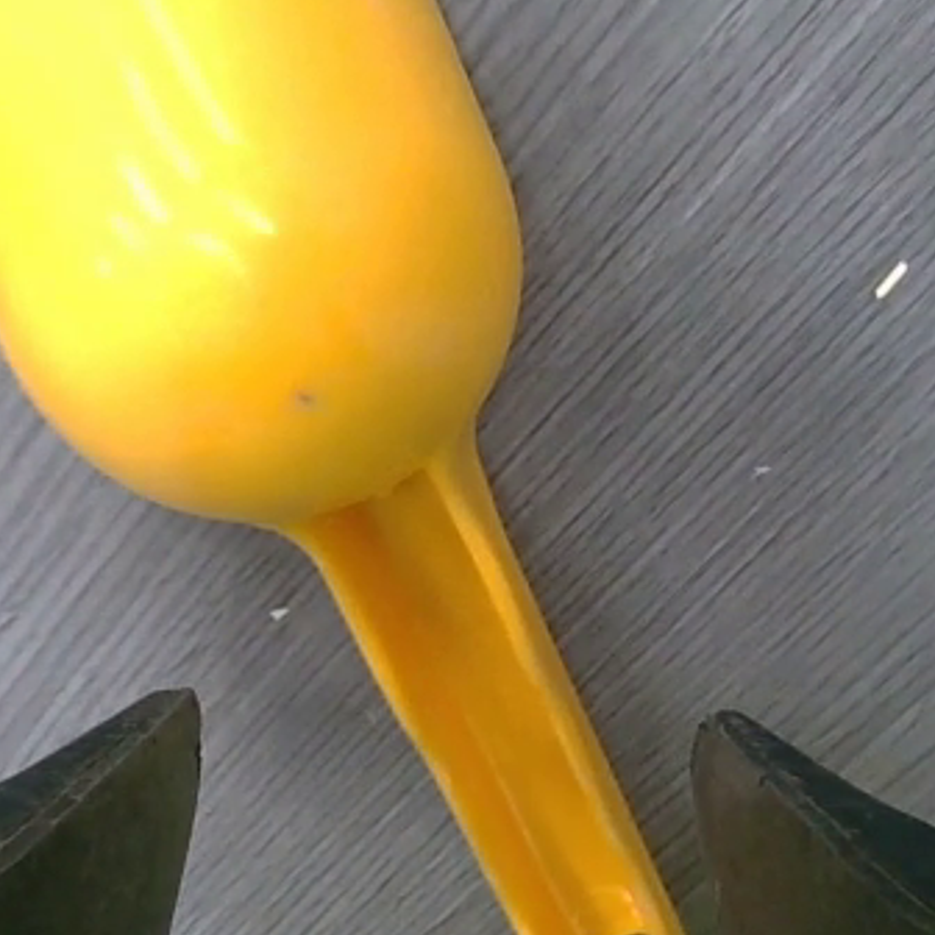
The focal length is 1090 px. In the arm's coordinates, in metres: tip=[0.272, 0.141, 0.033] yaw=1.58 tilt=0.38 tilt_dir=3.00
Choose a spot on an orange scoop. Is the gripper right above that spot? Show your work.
Orange scoop: pixel (212, 151)
Spot straight below the gripper: (440, 720)
Gap right in the image ≈ -0.021 m
Gap up in the image ≈ 0.074 m
Image right, in the arm's axes = (cos(yaw), sin(yaw)) = (cos(1.58), sin(1.58)) = (-0.009, 1.000)
Image up, in the arm's axes = (-sin(yaw), cos(yaw)) = (-1.000, -0.009)
Move = gap right · image right + gap up · image up = -0.021 · (-0.009, 1.000) + 0.074 · (-1.000, -0.009) = (-0.074, -0.022) m
Goal = tip + move = (0.272, 0.141) + (-0.074, -0.022) = (0.198, 0.119) m
Length of the move = √((-0.074)² + (-0.022)²) = 0.077 m
Lined up (within 0.02 m)? 0.077 ≥ 0.02, so no
